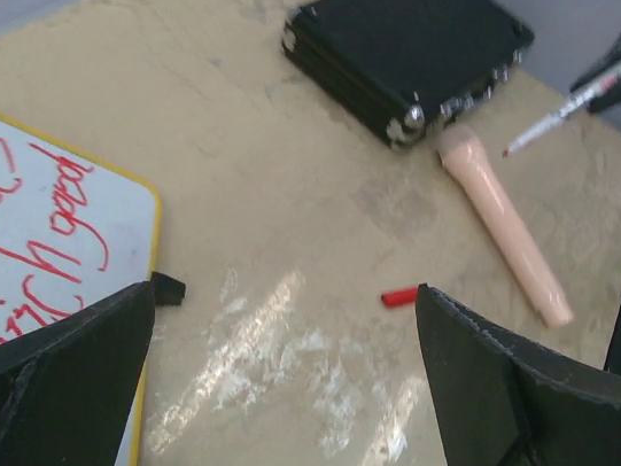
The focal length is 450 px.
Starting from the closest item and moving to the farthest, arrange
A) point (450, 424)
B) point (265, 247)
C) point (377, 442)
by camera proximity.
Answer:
point (450, 424), point (377, 442), point (265, 247)

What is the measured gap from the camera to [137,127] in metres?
0.448

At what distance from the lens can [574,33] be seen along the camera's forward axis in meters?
0.616

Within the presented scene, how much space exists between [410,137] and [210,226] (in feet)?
0.766

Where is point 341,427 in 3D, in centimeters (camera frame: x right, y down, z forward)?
(2.4, 15.2, 35.2)

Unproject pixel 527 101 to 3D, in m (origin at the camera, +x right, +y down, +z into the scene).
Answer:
(0.304, -0.184, 0.618)

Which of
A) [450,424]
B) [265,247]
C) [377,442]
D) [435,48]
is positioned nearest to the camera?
[450,424]

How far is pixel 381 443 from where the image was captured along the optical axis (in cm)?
35.3

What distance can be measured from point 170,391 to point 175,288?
0.252 feet

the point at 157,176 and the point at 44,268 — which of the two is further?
the point at 157,176

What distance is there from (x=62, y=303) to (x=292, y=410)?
184 mm

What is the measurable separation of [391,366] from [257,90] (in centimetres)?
33.3

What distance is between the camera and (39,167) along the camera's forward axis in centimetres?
30.8

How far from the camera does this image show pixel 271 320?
0.382 meters

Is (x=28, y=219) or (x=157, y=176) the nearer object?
(x=28, y=219)

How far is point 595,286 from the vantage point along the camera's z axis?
481 mm

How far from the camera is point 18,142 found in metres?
0.303

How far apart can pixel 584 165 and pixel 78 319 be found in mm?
636

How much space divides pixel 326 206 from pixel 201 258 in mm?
136

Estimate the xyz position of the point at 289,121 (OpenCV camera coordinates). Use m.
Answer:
(-0.023, -0.125, 0.499)

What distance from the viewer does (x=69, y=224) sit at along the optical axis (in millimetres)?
312

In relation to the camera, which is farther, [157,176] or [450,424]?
[157,176]

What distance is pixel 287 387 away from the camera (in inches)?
14.09
